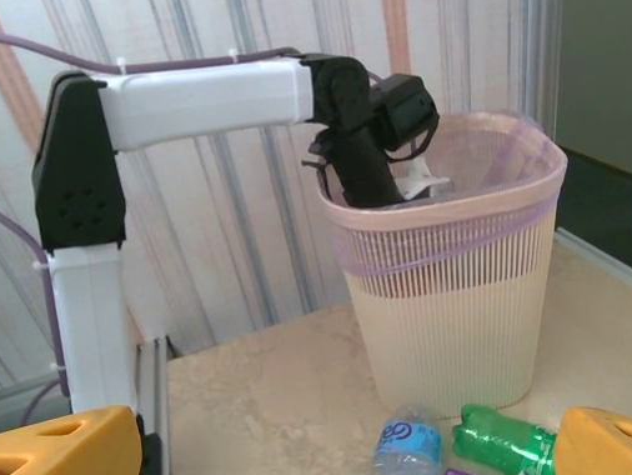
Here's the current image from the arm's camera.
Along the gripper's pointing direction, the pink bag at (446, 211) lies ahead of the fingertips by 0.33 m.
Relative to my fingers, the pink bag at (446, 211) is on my right.
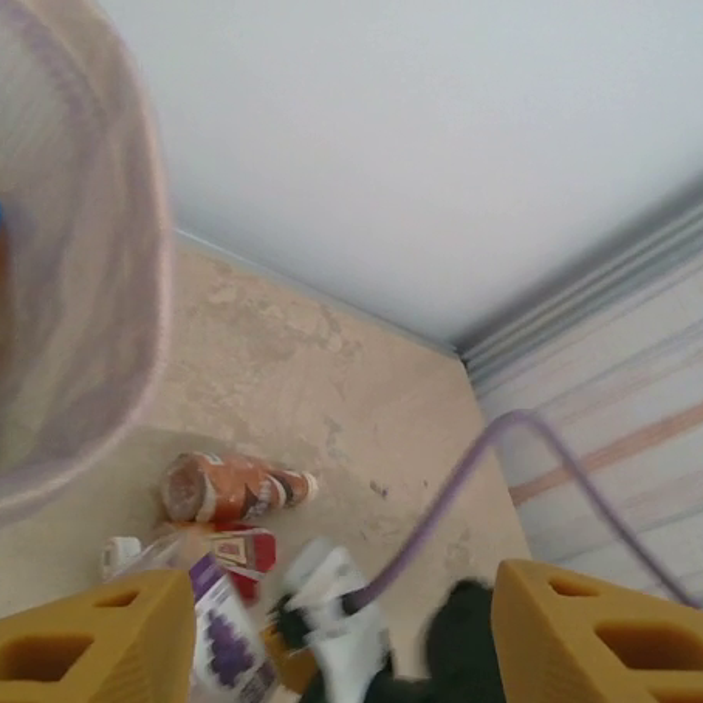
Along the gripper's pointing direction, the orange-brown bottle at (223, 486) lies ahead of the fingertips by 0.32 m.
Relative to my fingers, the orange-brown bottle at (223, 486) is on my left.
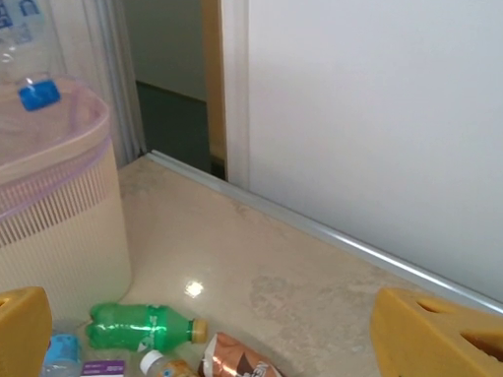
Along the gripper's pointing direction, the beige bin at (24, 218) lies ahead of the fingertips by 0.29 m.
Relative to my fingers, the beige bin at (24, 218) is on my left.
